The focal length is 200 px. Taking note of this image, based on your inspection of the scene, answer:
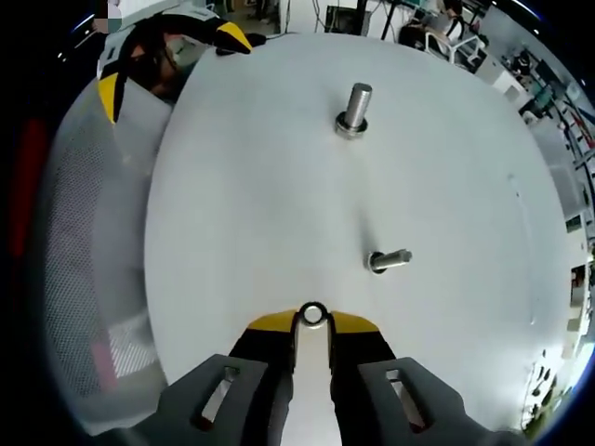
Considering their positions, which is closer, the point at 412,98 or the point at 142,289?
the point at 142,289

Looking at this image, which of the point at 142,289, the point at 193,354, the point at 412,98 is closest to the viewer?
the point at 193,354

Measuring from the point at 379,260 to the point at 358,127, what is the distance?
0.141 m

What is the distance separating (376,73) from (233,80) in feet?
0.789

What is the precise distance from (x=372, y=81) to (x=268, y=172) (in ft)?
0.774

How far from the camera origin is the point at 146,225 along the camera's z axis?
0.173 metres

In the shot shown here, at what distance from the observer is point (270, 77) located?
236 millimetres

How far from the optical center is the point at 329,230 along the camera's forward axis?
0.173 meters

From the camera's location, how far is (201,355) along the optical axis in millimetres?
139

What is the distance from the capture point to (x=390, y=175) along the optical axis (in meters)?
0.191

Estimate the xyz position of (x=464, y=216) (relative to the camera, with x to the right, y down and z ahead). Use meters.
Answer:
(0.193, -0.013, 0.181)

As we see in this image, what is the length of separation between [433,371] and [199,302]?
25.2 centimetres

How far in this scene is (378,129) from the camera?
208 mm

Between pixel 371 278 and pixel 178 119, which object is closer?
pixel 371 278

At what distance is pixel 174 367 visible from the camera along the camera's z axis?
132 mm

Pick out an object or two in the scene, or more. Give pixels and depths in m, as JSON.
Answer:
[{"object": "washer", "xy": [313, 315], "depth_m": 0.127}]

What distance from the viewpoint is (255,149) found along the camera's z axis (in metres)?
0.196

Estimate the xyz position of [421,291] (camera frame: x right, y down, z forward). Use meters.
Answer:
(0.113, 0.062, 0.159)
